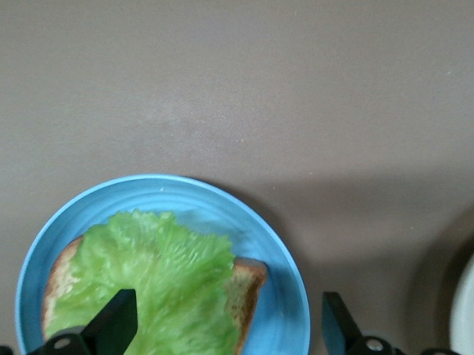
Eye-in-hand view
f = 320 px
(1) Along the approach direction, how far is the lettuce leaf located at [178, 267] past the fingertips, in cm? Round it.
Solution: about 5 cm
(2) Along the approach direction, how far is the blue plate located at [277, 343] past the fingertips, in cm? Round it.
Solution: about 7 cm
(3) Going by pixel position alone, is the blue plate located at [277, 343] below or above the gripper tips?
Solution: below
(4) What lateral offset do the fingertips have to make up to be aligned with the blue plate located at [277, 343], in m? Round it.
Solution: 0.03 m to the right
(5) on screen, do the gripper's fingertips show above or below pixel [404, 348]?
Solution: above
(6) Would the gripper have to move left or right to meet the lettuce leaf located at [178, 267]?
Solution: left
